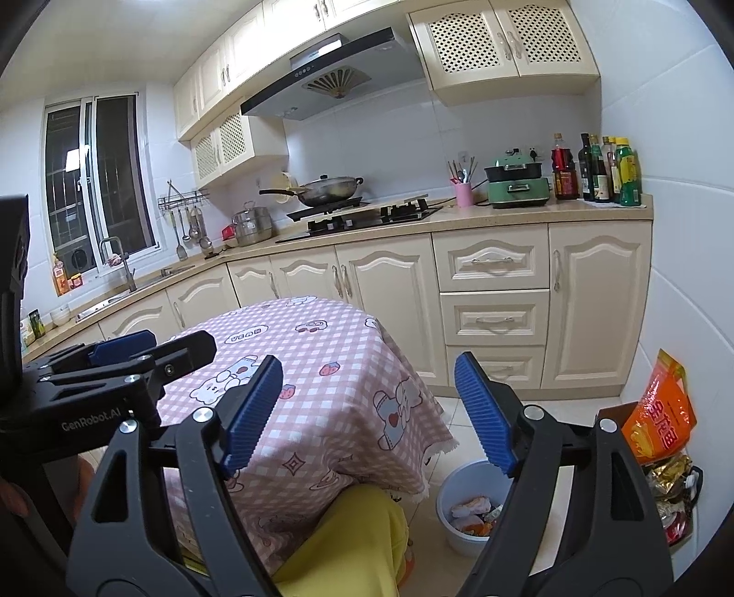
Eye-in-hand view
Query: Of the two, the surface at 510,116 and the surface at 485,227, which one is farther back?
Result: the surface at 510,116
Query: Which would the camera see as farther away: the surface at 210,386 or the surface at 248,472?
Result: the surface at 210,386
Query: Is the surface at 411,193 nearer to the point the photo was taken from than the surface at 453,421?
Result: no
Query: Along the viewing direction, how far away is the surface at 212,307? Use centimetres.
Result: 142.6 centimetres
